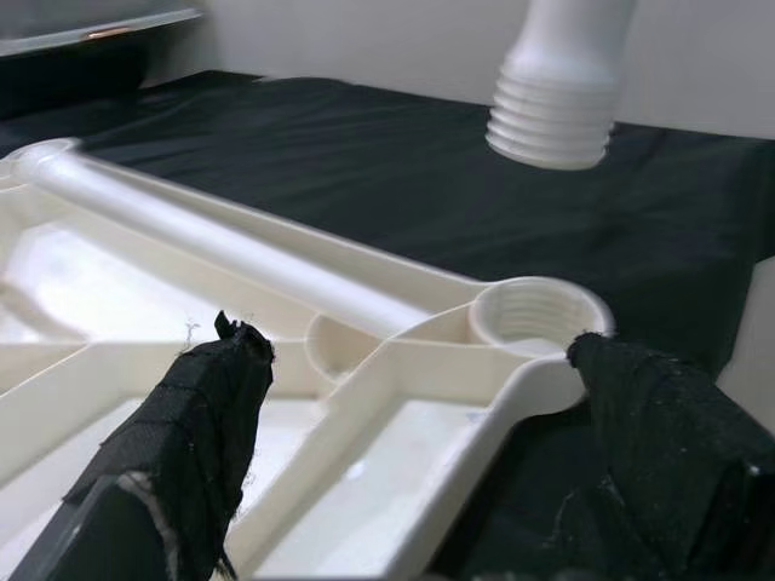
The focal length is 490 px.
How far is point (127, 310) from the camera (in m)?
0.289
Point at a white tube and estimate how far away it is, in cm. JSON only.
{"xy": [558, 85], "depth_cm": 22.9}
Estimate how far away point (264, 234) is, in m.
0.305
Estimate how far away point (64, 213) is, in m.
0.392
